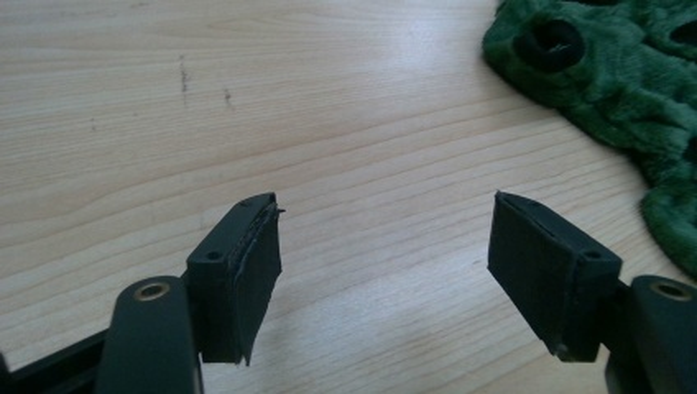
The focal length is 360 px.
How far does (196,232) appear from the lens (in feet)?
0.478

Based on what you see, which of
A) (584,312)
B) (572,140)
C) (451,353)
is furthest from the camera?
(572,140)

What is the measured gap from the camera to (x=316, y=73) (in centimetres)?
20.1

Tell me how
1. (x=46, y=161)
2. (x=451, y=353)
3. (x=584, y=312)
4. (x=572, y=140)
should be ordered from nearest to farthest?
1. (x=584, y=312)
2. (x=451, y=353)
3. (x=46, y=161)
4. (x=572, y=140)

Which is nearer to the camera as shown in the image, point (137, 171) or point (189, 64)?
point (137, 171)

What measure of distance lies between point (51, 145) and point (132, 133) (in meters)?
0.034

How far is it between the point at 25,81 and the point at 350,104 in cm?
16.5

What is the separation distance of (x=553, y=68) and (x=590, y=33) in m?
0.053

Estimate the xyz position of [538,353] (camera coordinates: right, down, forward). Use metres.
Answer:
(0.071, 0.059, 0.133)

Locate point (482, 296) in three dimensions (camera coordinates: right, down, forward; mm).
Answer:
(54, 40, 143)

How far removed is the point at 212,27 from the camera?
0.214 metres

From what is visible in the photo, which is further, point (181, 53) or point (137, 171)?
point (181, 53)

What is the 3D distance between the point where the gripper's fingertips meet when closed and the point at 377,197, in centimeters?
4.9

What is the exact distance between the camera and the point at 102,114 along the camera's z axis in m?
0.173

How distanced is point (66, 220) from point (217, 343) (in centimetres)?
11.5

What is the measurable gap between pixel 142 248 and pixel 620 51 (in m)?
0.252

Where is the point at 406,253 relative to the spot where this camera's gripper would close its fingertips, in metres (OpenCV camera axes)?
(0.015, 0.016, 0.036)

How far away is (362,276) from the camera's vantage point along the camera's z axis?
0.143 m

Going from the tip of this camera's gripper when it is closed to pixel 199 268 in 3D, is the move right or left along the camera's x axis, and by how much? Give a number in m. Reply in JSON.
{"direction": "left", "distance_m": 0.038}

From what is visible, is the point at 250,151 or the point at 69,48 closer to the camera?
the point at 250,151

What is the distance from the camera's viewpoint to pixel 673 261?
0.519 feet

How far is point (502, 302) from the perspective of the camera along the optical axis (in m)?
0.142

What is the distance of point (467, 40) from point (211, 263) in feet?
0.737

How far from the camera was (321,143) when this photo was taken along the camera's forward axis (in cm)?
17.5

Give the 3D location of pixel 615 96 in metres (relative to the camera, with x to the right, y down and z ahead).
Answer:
(0.139, -0.053, 0.185)

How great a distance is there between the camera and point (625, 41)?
190mm

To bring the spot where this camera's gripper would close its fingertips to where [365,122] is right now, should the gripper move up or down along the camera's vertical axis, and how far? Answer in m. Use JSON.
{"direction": "up", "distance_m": 0.046}
